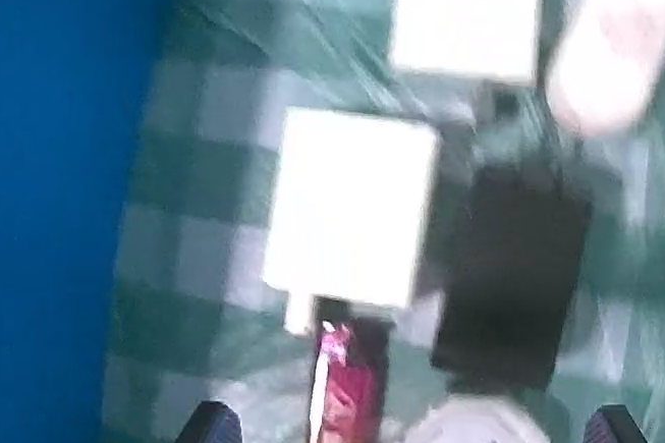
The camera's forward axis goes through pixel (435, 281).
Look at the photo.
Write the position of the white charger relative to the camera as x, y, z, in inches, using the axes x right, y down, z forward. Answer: (-0.7, -0.5, 7.7)
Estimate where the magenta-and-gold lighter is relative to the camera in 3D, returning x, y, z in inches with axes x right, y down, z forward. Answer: (-1.0, 2.4, 8.5)
